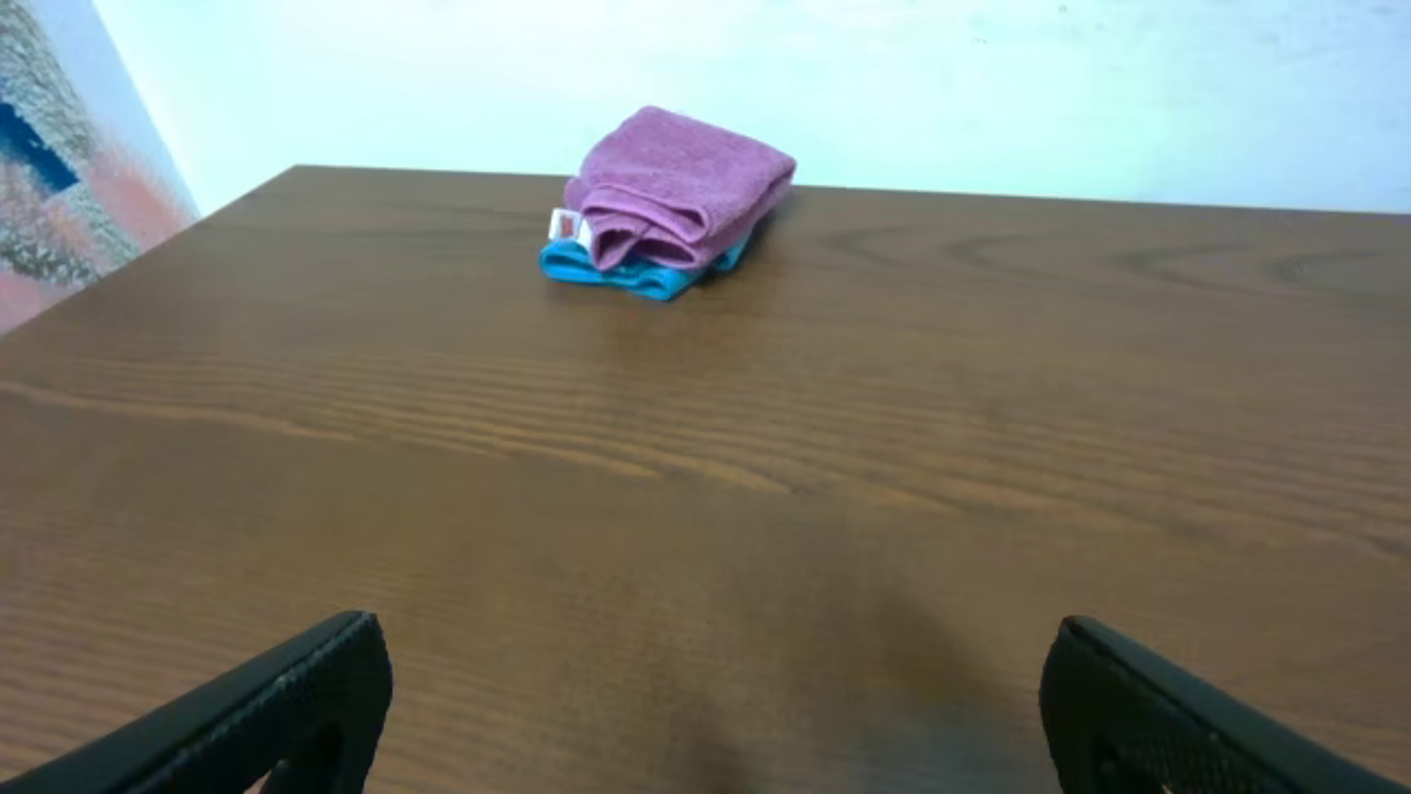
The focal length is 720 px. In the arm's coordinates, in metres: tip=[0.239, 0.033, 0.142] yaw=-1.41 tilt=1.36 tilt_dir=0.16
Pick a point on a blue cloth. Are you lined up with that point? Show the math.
Blue cloth: at (598, 265)
Where the gripper would land if lowered straight down: below the image
Offset right in the image ≈ -0.075 m
Offset up in the image ≈ 0.358 m
Image right, in the arm's axes = (cos(yaw), sin(yaw)) = (cos(-1.41), sin(-1.41)) = (0.160, -0.987)
Image up, in the arm's axes = (-sin(yaw), cos(yaw)) = (0.987, 0.160)
Move = offset right × image right + offset up × image up = -0.075 × (0.160, -0.987) + 0.358 × (0.987, 0.160) = (0.341, 0.131) m
Goal = tip + move = (0.239, 0.033) + (0.341, 0.131) = (0.580, 0.164) m
Length of the move = √(0.341² + 0.131²) = 0.365 m
Lined up (within 0.02 m)? 0.365 ≥ 0.02, so no
